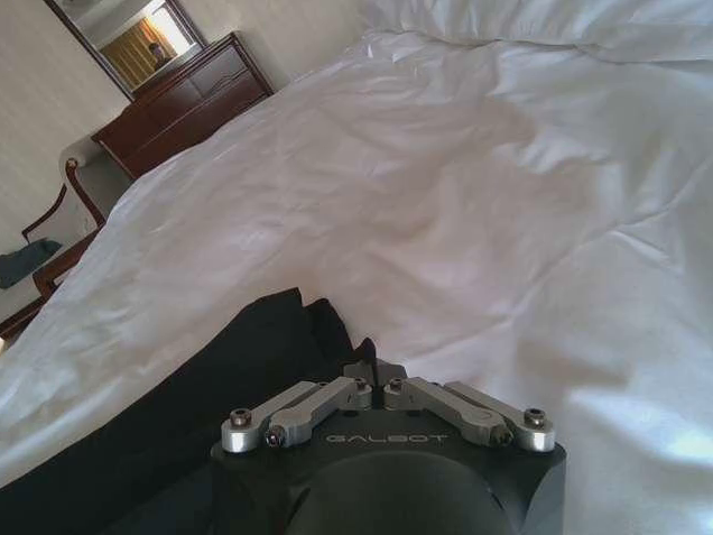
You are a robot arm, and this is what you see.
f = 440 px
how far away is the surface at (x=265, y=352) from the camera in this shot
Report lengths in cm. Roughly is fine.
34cm
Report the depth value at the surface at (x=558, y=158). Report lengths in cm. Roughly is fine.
32cm
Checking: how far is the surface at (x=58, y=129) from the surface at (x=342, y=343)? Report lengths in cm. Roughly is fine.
376cm
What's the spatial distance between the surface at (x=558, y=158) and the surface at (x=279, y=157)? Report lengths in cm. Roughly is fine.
54cm
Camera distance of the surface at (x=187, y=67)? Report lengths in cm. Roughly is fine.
277cm
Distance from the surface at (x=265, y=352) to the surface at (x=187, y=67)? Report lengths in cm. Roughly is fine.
294cm
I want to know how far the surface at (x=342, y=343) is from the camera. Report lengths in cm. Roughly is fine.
32cm
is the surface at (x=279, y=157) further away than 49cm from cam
yep
